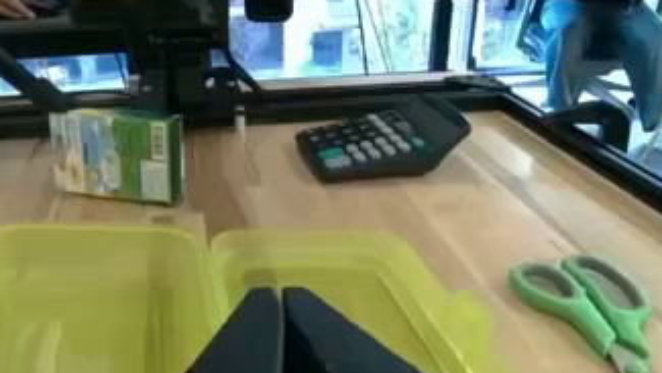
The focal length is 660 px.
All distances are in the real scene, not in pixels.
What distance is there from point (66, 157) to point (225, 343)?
525mm

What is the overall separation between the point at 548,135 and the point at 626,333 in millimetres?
358

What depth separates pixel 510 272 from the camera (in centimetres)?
48.0

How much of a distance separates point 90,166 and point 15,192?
0.276ft

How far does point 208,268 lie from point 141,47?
38.0cm

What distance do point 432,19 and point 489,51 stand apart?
83.0 cm

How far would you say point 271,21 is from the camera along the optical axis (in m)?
0.597

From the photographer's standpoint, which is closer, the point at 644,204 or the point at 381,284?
the point at 381,284

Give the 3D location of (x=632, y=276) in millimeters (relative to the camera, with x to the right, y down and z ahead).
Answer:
(201, 61, 484)

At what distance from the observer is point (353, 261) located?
475mm

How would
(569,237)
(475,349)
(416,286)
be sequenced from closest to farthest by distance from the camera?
(475,349) < (416,286) < (569,237)

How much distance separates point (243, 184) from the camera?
1.957ft

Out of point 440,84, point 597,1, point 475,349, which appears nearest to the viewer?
point 475,349

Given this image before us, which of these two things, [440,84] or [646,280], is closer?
[646,280]

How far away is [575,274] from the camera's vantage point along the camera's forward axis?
46.8 cm

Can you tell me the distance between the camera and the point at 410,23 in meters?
3.293

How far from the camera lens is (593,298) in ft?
1.447

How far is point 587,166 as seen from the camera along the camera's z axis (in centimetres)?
66.9

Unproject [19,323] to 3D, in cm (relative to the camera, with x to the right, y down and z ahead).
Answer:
(-19.2, 8.5, 38.1)

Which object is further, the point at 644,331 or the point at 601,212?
the point at 601,212

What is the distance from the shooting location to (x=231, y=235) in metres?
0.448

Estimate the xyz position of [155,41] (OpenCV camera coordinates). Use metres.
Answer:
(-0.189, -0.155, 0.692)

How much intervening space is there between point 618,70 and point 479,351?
279.0 centimetres
